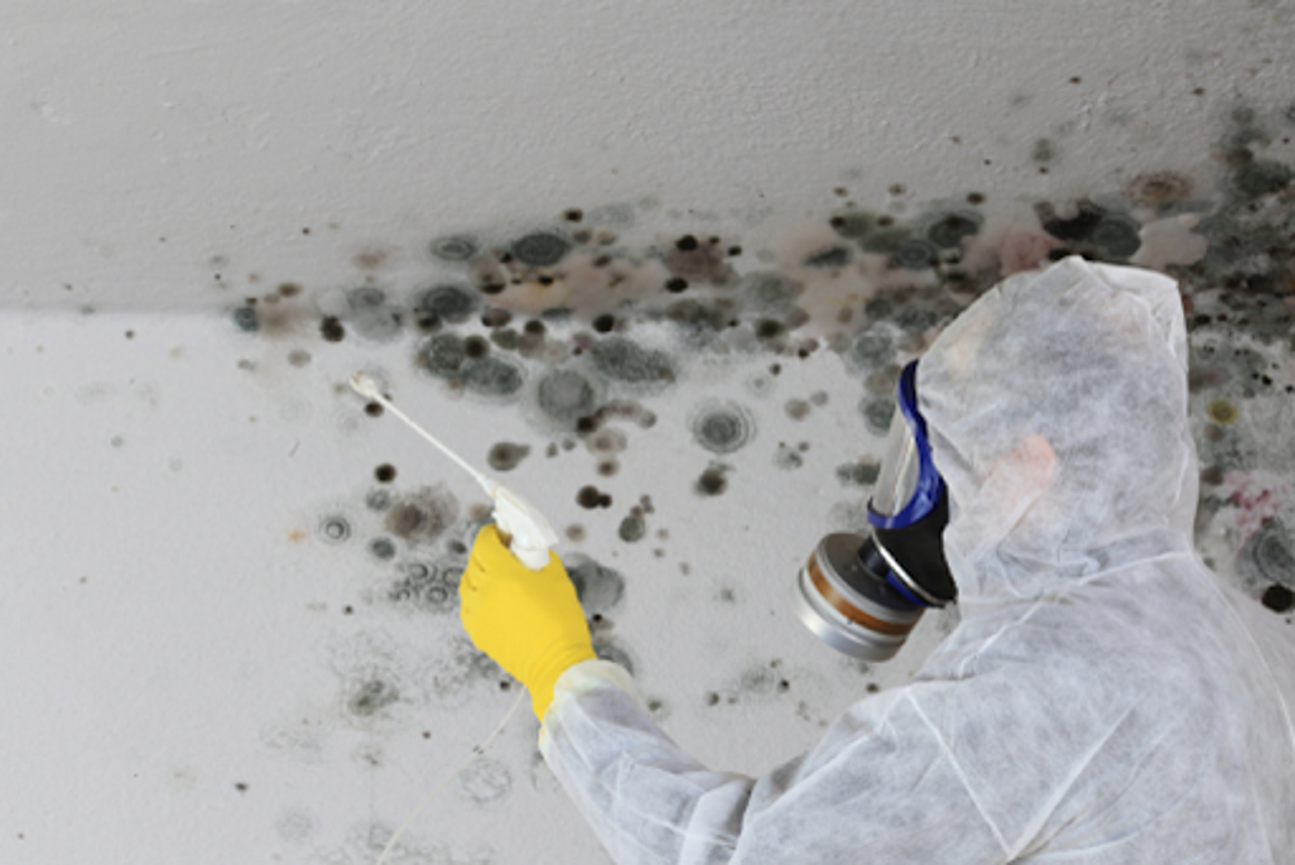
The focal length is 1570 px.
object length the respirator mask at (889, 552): 9 inches
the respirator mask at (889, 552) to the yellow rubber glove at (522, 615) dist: 11 inches
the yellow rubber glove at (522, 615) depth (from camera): 47 inches
